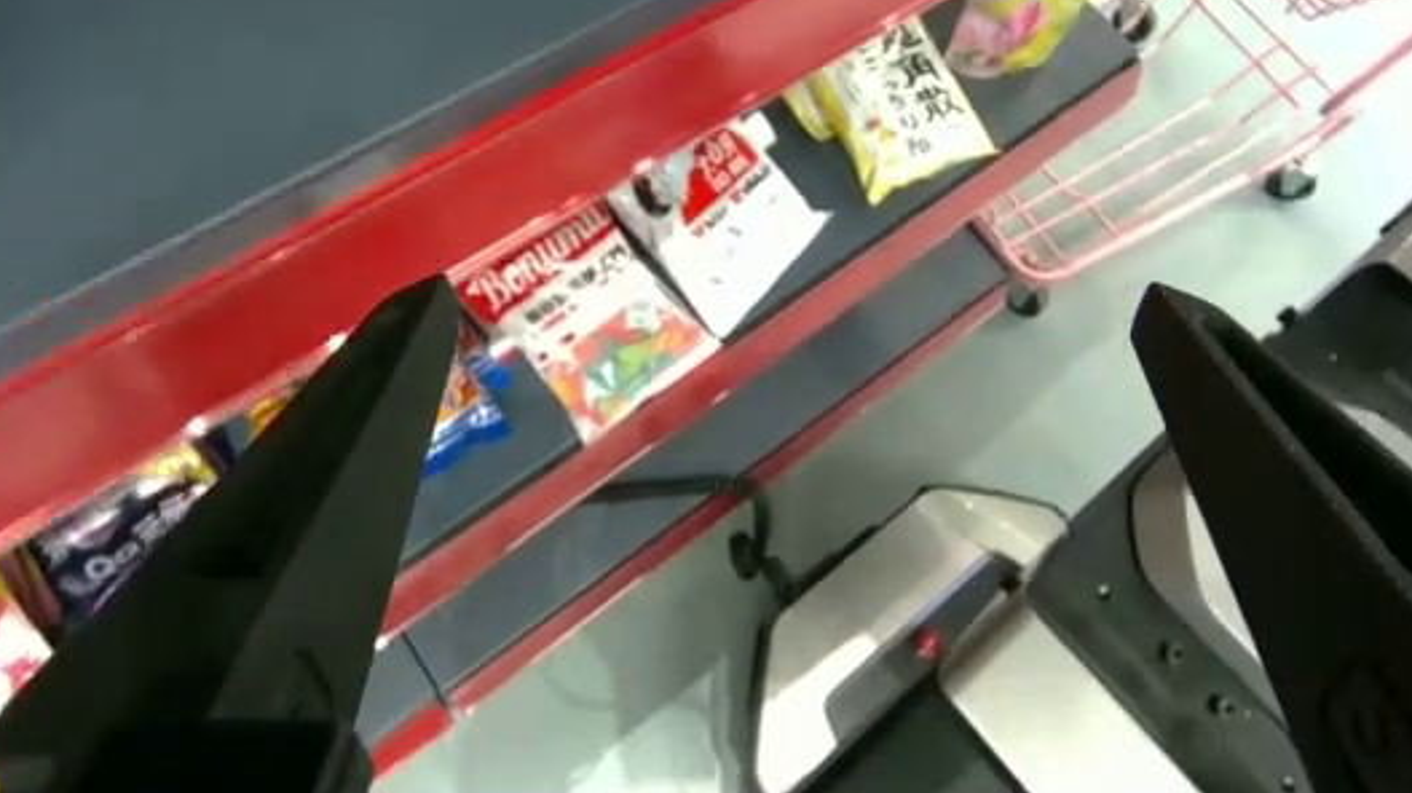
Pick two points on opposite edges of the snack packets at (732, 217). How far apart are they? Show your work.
Real size ≈ 12.6 cm
Edges: (662, 270), (787, 177)
Apparent size = √((787 − 662)² + (270 − 177)²) = 156 px
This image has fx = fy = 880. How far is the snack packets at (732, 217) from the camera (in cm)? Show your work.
Depth = focal length × real size / apparent size = 880 × 12.6 / 156 = 71.1 cm
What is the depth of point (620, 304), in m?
0.641
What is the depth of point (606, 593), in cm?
102.1
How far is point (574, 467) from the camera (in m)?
0.632
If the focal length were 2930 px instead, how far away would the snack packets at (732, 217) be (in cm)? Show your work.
Depth = focal length × real size / apparent size = 2930 × 12.6 / 156 = 236.7 cm
